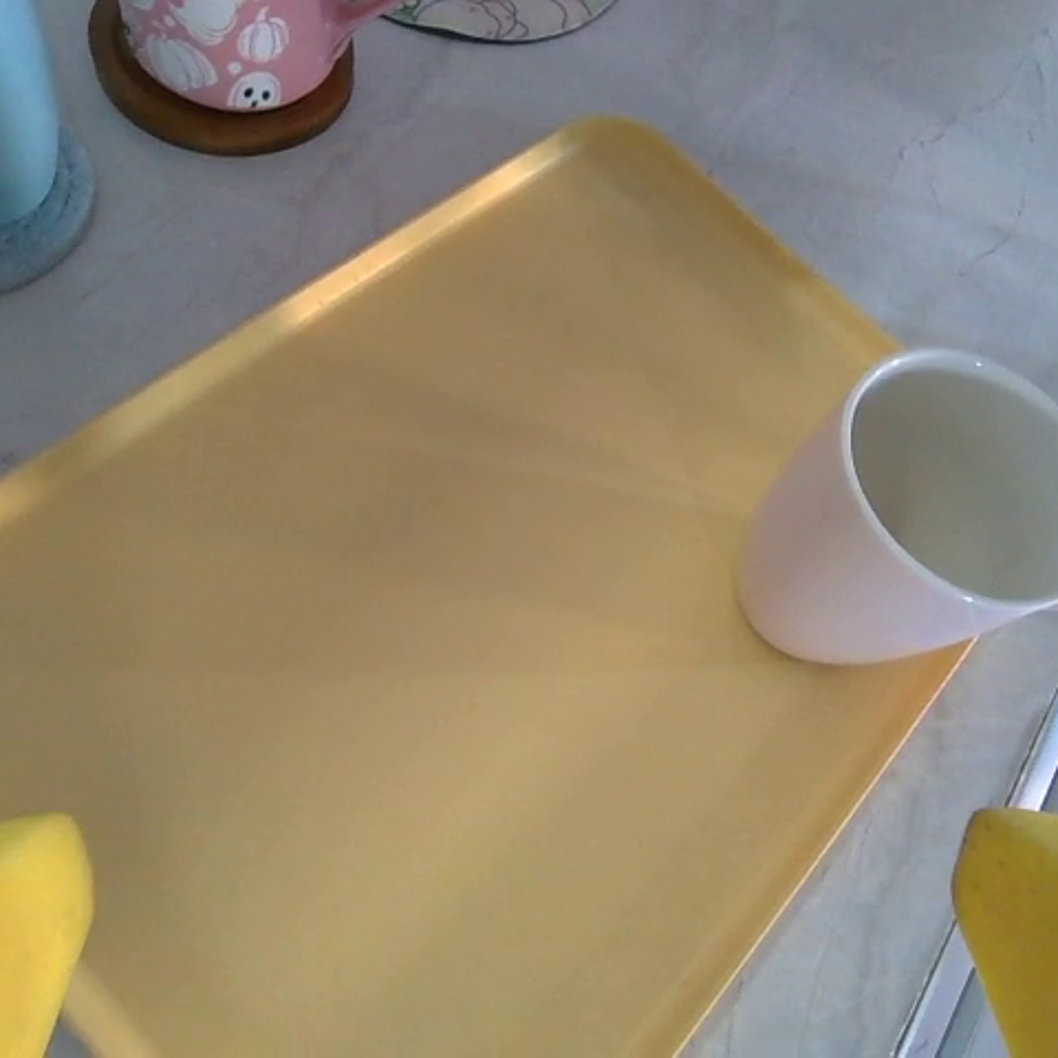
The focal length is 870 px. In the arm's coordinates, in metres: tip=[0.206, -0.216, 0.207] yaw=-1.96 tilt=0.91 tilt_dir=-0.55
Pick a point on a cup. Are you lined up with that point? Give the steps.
Cup: at (946, 519)
Where the gripper would land if lowered vertically: (397, 910)
Gap right in the image ≈ 0.169 m
Gap up in the image ≈ 0.115 m
Image right, in the arm's axes = (cos(yaw), sin(yaw)) = (cos(-1.96), sin(-1.96)) = (-0.379, -0.925)
Image up, in the arm's axes = (-sin(yaw), cos(yaw)) = (0.925, -0.379)
Move = gap right × image right + gap up × image up = 0.169 × (-0.379, -0.925) + 0.115 × (0.925, -0.379) = (0.042, -0.200) m
Target = tip + move = (0.206, -0.216) + (0.042, -0.200) = (0.248, -0.416) m
Distance to move = √(0.042² + (-0.200)²) = 0.204 m
Lined up (within 0.02 m)? 0.204 ≥ 0.02, so no
